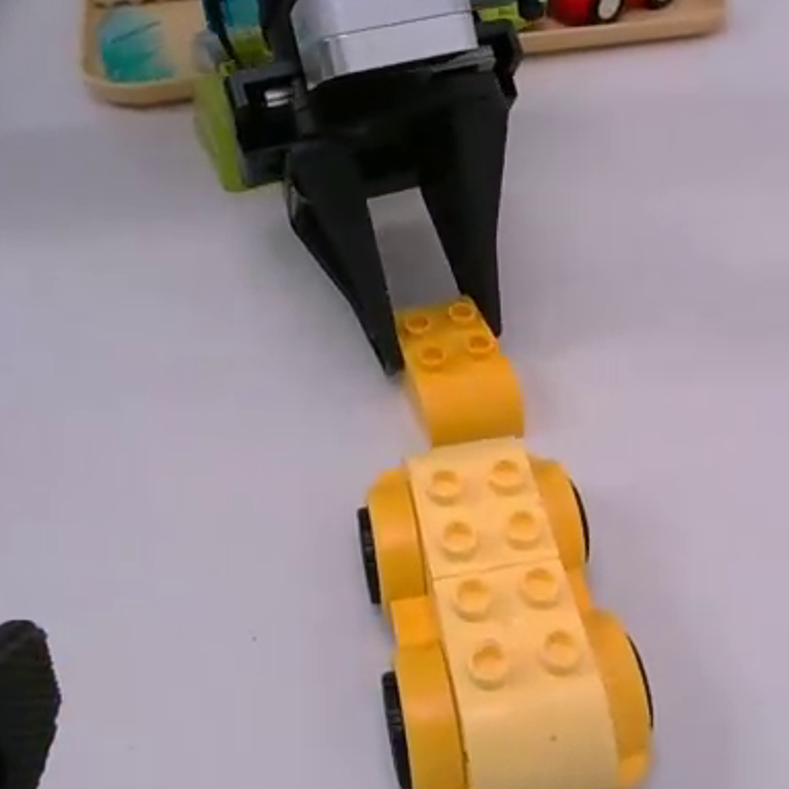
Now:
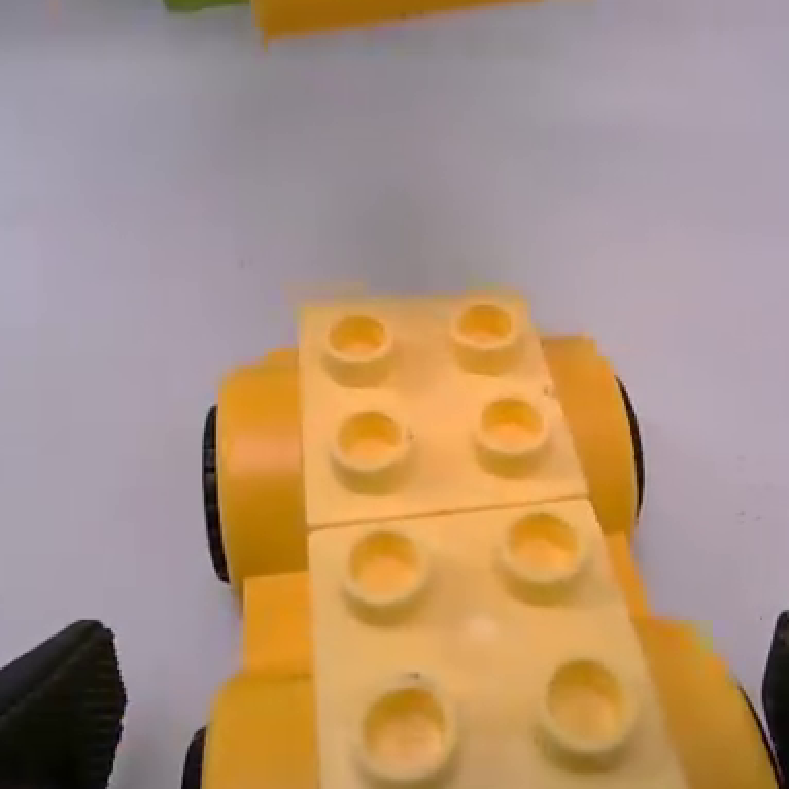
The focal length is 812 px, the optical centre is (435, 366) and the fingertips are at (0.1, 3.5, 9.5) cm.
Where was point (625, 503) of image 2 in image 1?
[578, 553]
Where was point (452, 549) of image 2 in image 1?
[500, 586]
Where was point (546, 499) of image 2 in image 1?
[540, 560]
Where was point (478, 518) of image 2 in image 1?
[510, 570]
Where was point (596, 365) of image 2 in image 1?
[561, 480]
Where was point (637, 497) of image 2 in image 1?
[585, 548]
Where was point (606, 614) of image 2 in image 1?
[568, 611]
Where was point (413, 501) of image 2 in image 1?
[480, 564]
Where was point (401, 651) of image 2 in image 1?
[483, 631]
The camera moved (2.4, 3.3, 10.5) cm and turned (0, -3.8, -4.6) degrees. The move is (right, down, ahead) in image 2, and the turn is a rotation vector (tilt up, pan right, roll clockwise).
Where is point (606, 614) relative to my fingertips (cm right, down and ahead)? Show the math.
In image 1: (568, 611)
Lens distortion: small, but the point shifts too little to triangulate reliably
Depth by eye ≈ 8.0 cm
Right of the camera = (x - centre x) · depth / focal length = (606 - 435) · 8.0 / 812 = 1.7 cm
Down from the camera = (y - centre y) · depth / focal length = (614 - 366) · 8.0 / 812 = 2.4 cm
Offset = (right, down, depth) - fingertips = (1.7, 2.4, 8.0) - (0.1, 3.5, 9.5) = (1.6, -1.1, -1.5) cm
Between the fingers? maybe
